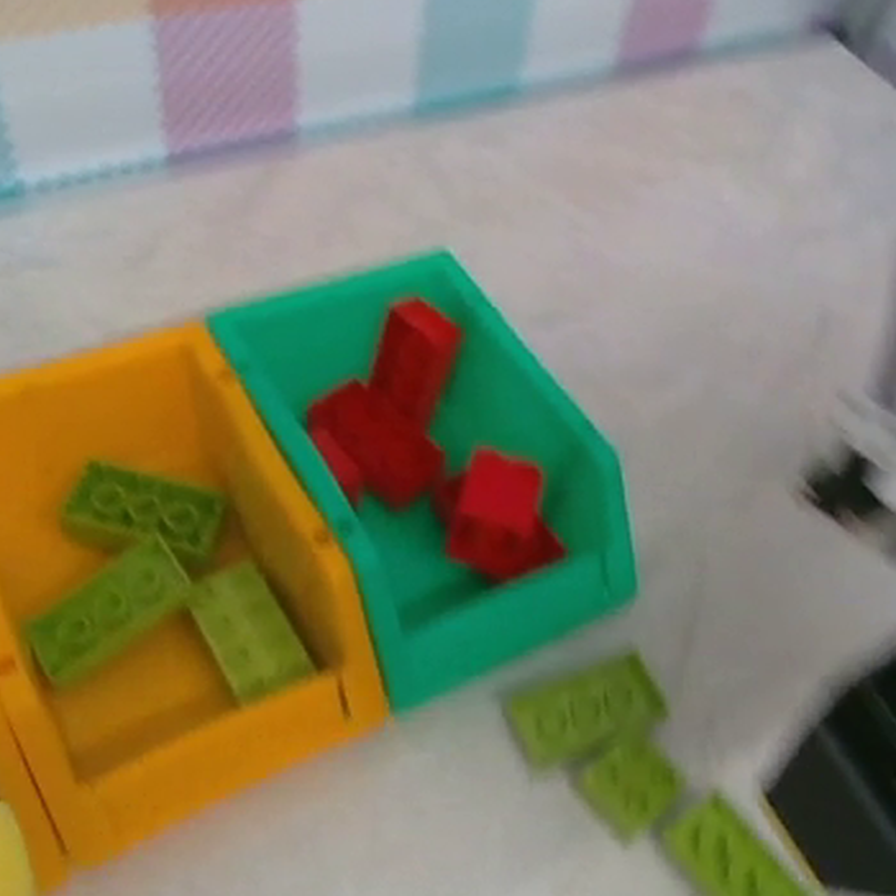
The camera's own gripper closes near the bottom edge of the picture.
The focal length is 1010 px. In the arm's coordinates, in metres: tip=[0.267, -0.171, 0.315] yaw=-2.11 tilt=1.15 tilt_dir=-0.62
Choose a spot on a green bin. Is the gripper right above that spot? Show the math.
Green bin: pixel (485, 638)
Going straight down, the gripper lands: below the picture
Error right in the picture ≈ 0.037 m
Error up in the picture ≈ 0.169 m
Picture right, in the arm's axes = (cos(yaw), sin(yaw)) = (cos(-2.11), sin(-2.11)) = (-0.513, -0.858)
Picture up, in the arm's axes = (-sin(yaw), cos(yaw)) = (0.858, -0.513)
Move = error right × picture right + error up × picture up = 0.037 × (-0.513, -0.858) + 0.169 × (0.858, -0.513) = (0.126, -0.118) m
New position = tip + move = (0.267, -0.171) + (0.126, -0.118) = (0.393, -0.289) m
Distance to move = √(0.126² + (-0.118)²) = 0.173 m
Lined up (within 0.02 m)? 0.173 ≥ 0.02, so no
